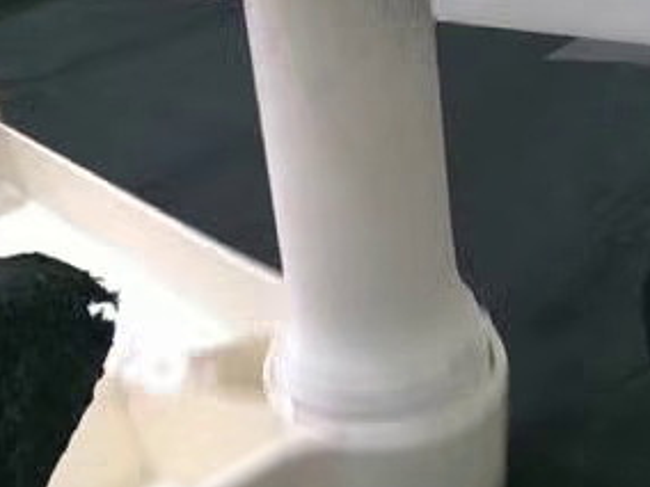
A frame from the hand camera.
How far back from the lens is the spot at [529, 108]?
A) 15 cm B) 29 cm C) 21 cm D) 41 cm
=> D
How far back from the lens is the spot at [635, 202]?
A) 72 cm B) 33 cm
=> B
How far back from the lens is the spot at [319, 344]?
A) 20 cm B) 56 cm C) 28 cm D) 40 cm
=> A
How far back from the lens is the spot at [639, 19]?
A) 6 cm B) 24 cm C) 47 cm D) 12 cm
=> C
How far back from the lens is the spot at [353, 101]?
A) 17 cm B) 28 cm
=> A
